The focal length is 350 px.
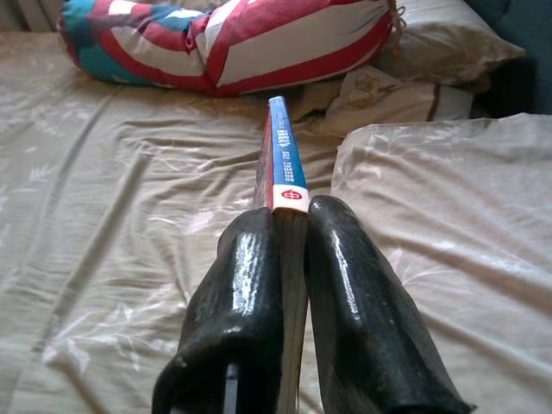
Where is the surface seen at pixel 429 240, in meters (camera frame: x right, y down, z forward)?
(0.181, 0.043, 0.404)

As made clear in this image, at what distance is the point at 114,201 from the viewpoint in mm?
630

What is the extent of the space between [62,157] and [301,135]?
0.51 metres

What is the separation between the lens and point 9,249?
550 millimetres

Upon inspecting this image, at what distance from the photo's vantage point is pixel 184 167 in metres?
0.70

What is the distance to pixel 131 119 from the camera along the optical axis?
828 millimetres

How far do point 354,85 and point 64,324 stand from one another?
2.185 ft

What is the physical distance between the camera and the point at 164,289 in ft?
1.60

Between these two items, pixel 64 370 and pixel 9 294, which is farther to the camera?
pixel 9 294

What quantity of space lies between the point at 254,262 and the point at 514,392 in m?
0.32

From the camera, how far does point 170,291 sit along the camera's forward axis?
48.2 centimetres

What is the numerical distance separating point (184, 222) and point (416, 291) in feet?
1.26

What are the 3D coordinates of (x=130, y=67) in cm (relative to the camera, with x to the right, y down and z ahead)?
(-37.8, -35.6, 90.4)

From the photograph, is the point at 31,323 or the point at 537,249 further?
the point at 31,323

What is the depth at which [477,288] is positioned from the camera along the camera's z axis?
349 mm

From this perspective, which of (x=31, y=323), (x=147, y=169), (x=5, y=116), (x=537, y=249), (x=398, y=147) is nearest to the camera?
(x=537, y=249)

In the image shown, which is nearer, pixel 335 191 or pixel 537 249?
pixel 537 249

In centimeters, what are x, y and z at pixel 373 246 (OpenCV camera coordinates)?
(2.1, 0.9, 7.3)

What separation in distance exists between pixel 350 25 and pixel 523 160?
1.204 ft

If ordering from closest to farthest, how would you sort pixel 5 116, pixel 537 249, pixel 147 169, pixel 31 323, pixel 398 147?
pixel 537 249 < pixel 31 323 < pixel 398 147 < pixel 147 169 < pixel 5 116

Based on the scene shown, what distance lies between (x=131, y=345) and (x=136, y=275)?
0.367 ft

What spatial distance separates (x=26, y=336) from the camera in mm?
437

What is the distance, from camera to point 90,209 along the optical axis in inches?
24.30
